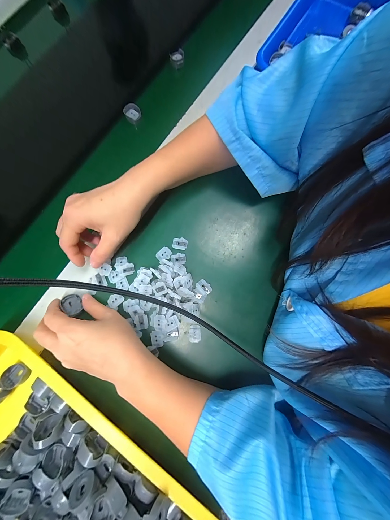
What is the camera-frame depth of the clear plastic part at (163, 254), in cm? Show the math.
Edges: (158, 260), (169, 249)
Real size across the view: about 2.3 cm
Apparent size = sqrt((169 - 158)^2 + (260 - 249)^2) = 16 px
Focal length: about 180 px
Distance from the camera = focal length * real size / apparent size = 180 * 2.3 / 16 = 25.9 cm
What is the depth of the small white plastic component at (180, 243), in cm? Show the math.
Edges: (172, 244), (187, 243)
Real size across the view: about 2.3 cm
Apparent size = sqrt((187 - 172)^2 + (244 - 243)^2) = 15 px
Distance from the camera = focal length * real size / apparent size = 180 * 2.3 / 15 = 27.6 cm
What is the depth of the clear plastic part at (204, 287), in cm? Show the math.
Edges: (197, 282), (210, 292)
Real size across the view: about 2.3 cm
Apparent size = sqrt((210 - 197)^2 + (292 - 282)^2) = 16 px
Distance from the camera = focal length * real size / apparent size = 180 * 2.3 / 16 = 25.9 cm
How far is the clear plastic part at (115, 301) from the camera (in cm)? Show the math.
Edges: (118, 295), (111, 308)
Real size across the view: about 2.1 cm
Apparent size = sqrt((118 - 111)^2 + (308 - 295)^2) = 15 px
Distance from the camera = focal length * real size / apparent size = 180 * 2.1 / 15 = 25.2 cm
